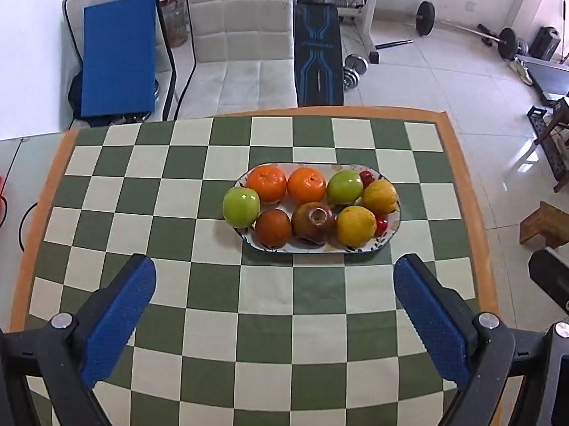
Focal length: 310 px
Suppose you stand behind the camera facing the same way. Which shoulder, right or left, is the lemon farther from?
left
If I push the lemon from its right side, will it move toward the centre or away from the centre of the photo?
toward the centre
